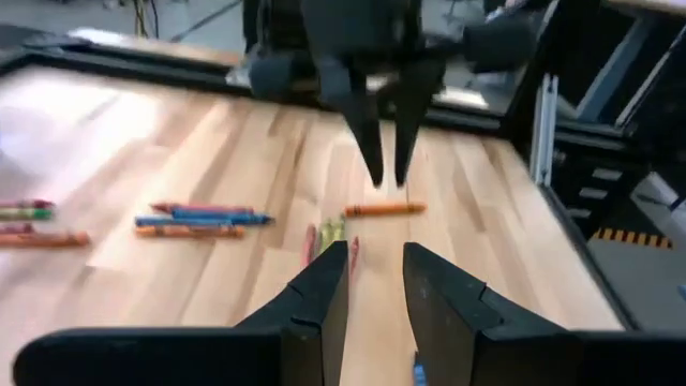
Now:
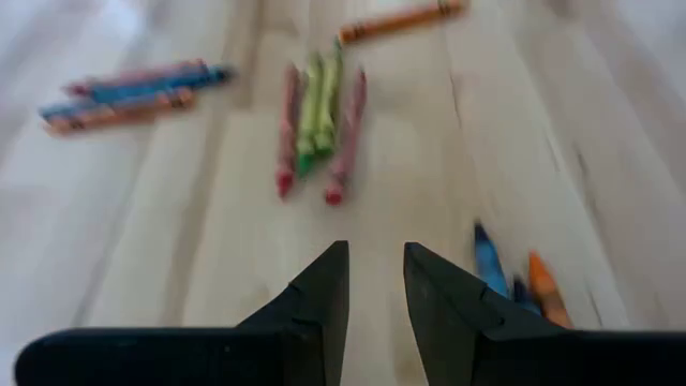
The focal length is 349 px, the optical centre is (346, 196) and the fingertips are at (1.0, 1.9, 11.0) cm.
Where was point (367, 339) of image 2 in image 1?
out of view
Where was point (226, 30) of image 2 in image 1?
[269, 188]
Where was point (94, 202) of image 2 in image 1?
[167, 293]
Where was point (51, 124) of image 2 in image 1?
[141, 229]
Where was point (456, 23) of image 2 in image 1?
[417, 218]
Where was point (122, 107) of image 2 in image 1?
[194, 227]
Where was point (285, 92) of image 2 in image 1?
[306, 242]
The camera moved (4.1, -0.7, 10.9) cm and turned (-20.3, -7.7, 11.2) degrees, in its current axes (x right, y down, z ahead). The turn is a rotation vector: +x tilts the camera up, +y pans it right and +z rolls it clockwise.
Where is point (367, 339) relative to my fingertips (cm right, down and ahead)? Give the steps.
In image 1: out of view, so can't triangulate
Depth by eye ≈ 13.4 cm
Right of the camera = (x - centre x) × depth / focal length = (367 - 346) × 13.4 / 349 = 0.8 cm
Down from the camera = (y - centre y) × depth / focal length = (339 - 196) × 13.4 / 349 = 5.5 cm
From the fingertips = (right, down, depth) - fingertips = (0.8, 5.5, 13.4) - (1.0, 1.9, 11.0) = (-0.2, 3.6, 2.4) cm
If I closed now, would that point be between the fingertips? no
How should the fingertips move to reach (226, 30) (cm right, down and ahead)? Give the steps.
In image 1: (269, 188)
Lens distortion: small
With the camera's turn undone = (269, 188) rotated by (20.3, 7.7, -11.2) degrees = (301, 72)
Shift in x = 301 - 226 = 75 px
Pixels from centre = 301 - 346 = -45 px
Depth = (focal length × move right - pixels from centre × move ahead) / shift = (349 × 4.1 - (-45) × 10.9) / 75 = (1430.9 - (-490.5)) / 75 = 1921.4 / 75 = 25.6 cm
Right of the camera ≈ -8.9 cm
Down from the camera ≈ -12.3 cm
From the fingertips = (right, down, depth) - fingertips = (-8.9, -12.3, 25.6) - (1.0, 1.9, 11.0) = (-9.9, -14.2, 14.6) cm
If I closed now, would that point be between the fingertips? no
